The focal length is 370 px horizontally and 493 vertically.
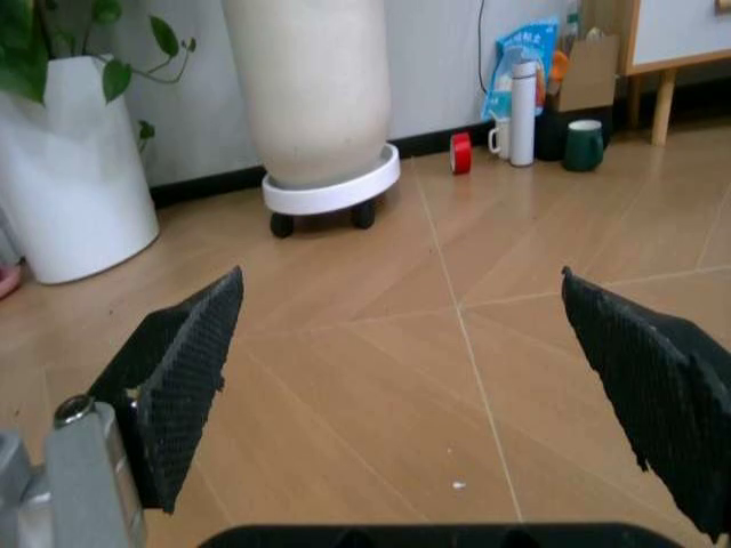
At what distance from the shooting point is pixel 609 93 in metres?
1.027

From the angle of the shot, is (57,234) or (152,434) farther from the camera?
(57,234)

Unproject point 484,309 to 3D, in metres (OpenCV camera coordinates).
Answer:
(0.211, 0.042, 0.631)

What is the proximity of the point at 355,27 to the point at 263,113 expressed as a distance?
261 millimetres

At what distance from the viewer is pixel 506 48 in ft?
3.942

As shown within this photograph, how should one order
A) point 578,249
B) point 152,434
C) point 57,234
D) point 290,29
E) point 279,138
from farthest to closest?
point 57,234
point 279,138
point 290,29
point 578,249
point 152,434

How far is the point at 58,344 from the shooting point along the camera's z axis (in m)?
0.786

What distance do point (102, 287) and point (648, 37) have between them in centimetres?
153.1

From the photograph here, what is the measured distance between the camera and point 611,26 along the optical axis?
3.396ft

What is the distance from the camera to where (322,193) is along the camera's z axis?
2.954 feet

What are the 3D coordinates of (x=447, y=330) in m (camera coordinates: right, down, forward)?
(0.140, 0.066, 0.606)

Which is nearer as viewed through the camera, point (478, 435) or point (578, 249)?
point (478, 435)

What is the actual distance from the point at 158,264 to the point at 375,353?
0.750 m

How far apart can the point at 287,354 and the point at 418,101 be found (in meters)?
0.970

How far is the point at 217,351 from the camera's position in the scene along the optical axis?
0.104m

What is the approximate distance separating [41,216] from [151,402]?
119.9 centimetres

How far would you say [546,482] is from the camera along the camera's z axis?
39.1 centimetres

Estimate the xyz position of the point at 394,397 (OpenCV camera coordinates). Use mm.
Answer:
(46, 127, 517)

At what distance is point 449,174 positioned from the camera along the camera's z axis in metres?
1.186

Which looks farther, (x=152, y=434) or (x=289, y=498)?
(x=289, y=498)

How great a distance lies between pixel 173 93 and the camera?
135.9 centimetres

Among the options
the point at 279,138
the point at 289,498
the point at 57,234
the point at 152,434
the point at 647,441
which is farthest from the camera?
the point at 57,234

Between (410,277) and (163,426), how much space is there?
2.252 ft
